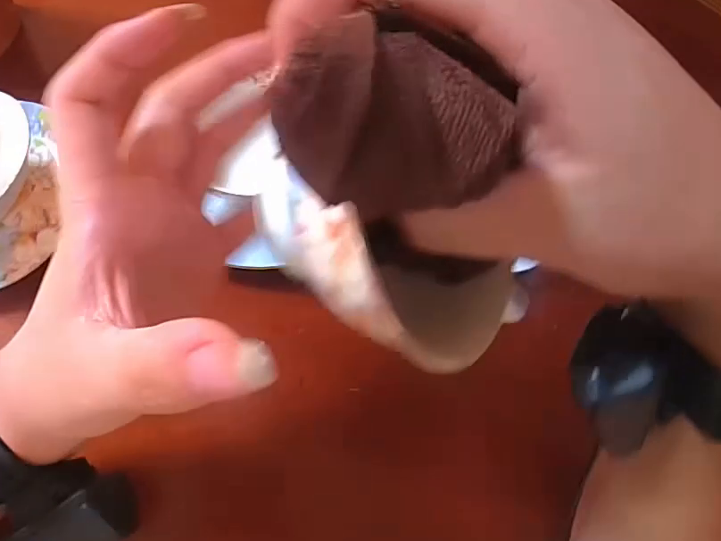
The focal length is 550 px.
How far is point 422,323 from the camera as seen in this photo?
0.580ft

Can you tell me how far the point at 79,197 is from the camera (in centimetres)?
15.5

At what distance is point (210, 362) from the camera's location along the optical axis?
0.12 meters

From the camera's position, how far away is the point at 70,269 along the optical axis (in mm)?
154
